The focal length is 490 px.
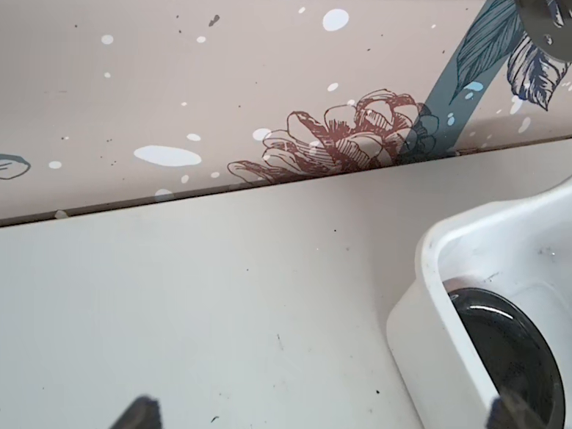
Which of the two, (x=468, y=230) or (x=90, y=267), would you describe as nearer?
(x=468, y=230)

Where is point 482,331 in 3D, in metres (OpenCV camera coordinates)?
(0.195, 0.104, 0.497)

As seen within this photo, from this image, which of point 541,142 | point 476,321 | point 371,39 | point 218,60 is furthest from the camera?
point 541,142

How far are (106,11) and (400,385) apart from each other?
389 millimetres

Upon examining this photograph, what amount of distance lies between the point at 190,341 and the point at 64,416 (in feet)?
0.337

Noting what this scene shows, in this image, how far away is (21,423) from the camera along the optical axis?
1.340 feet

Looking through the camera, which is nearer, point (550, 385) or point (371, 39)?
point (371, 39)

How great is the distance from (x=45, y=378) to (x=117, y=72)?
229 mm

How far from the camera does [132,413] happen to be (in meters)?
0.095

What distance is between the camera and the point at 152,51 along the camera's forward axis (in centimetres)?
36.4

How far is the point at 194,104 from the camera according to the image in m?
0.427

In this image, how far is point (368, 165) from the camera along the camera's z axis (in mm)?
610

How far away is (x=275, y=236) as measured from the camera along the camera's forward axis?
1.707ft

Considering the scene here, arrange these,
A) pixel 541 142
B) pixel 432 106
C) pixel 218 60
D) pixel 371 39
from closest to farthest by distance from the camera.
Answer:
pixel 218 60 → pixel 371 39 → pixel 432 106 → pixel 541 142

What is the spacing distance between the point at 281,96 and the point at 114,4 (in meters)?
0.176

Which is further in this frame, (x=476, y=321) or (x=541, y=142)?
(x=541, y=142)

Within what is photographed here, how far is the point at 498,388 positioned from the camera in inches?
18.86

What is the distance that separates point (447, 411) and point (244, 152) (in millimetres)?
283

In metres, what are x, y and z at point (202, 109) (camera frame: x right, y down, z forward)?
(-0.072, -0.089, 0.437)

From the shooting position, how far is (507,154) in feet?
2.135

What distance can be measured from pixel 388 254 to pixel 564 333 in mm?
210

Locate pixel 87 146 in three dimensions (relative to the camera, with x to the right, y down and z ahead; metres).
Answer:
(-0.167, -0.057, 0.432)

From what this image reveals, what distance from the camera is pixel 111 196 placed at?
19.70 inches
